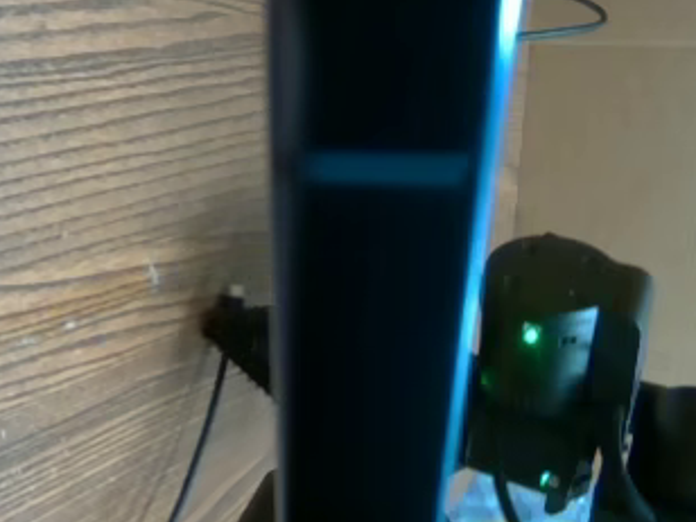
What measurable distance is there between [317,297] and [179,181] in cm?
35.0

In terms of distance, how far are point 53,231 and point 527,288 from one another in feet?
0.668

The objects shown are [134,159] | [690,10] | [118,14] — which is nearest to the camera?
[118,14]

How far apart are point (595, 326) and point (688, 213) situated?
717mm

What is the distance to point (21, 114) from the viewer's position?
0.291 meters

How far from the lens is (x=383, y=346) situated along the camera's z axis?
51 mm

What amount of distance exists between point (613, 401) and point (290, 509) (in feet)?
0.926

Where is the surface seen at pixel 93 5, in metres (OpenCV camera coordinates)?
(-0.112, -0.112, 0.317)

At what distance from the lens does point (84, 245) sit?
33.2cm

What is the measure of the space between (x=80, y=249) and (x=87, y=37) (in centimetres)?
9.4

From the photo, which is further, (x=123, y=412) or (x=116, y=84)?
(x=123, y=412)

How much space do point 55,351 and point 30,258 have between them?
4.5 centimetres

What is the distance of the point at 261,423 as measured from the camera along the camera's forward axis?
1.614 feet

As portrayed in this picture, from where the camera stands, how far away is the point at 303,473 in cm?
5.6

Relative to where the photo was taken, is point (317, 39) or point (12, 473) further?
point (12, 473)

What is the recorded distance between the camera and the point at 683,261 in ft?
3.089

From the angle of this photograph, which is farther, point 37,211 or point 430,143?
point 37,211

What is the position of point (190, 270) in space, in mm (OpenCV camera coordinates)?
(-87, 5, 404)

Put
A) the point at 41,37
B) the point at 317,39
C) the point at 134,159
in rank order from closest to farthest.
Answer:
the point at 317,39 < the point at 41,37 < the point at 134,159

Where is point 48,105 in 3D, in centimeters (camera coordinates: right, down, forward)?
(-12.6, -6.6, 30.3)

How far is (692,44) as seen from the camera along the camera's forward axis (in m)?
0.900

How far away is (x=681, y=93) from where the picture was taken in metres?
0.914

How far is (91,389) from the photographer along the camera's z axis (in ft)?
1.140
